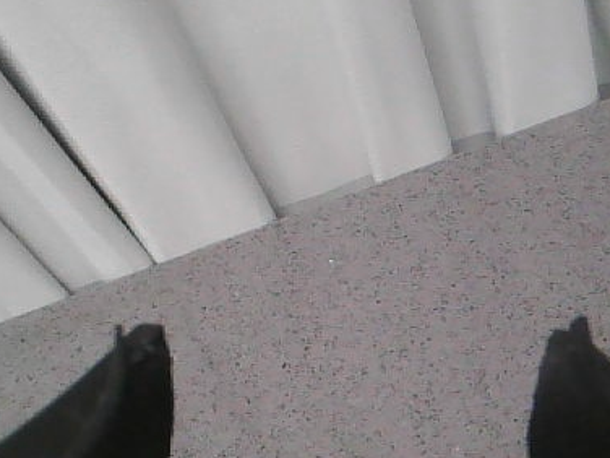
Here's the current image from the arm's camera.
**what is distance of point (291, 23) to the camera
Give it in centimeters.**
Measured from the camera, point (291, 23) is 55.3 cm away.

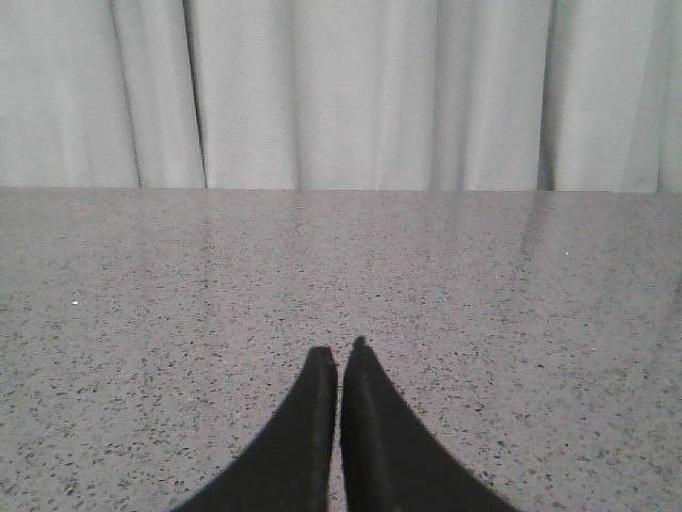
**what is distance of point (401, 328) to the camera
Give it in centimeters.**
Measured from the camera, point (401, 328) is 32.9 cm away.

